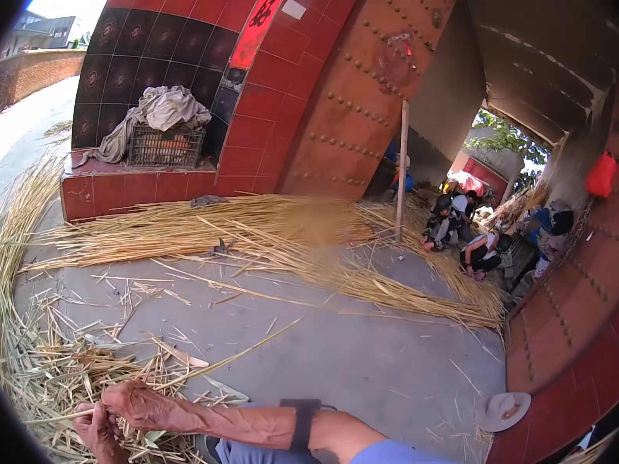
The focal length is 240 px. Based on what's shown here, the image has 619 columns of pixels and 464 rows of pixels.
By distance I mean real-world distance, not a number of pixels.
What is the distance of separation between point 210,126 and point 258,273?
0.930m

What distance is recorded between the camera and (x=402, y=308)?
1.263 m

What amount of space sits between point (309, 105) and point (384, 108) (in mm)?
748

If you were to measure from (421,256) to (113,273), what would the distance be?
216.5cm

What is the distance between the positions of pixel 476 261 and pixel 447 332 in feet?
3.197

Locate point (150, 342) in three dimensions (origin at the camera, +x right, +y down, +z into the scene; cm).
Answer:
(-56.8, 39.8, 63.8)

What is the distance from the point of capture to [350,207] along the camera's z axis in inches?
79.72

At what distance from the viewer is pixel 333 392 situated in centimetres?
77.4

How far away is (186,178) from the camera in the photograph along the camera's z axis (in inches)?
45.75

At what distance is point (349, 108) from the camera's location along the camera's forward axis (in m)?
1.565

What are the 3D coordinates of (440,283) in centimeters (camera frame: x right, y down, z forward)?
(100.9, 40.9, 162.0)

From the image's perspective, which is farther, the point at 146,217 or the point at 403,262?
the point at 403,262

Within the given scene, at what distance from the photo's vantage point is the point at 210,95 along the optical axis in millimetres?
1208

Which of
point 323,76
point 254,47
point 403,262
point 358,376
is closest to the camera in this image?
point 358,376

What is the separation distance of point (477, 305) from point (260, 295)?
162.8 cm

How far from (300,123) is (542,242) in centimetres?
223.3

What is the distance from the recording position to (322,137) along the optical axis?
1.611 m

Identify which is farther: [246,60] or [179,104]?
[246,60]

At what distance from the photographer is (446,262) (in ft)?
6.312

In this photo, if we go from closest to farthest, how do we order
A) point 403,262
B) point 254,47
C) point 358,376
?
point 358,376
point 254,47
point 403,262

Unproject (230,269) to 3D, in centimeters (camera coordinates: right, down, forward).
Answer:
(-38.5, 18.5, 110.1)

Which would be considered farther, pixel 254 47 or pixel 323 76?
pixel 323 76

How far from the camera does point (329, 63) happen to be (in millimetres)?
1225
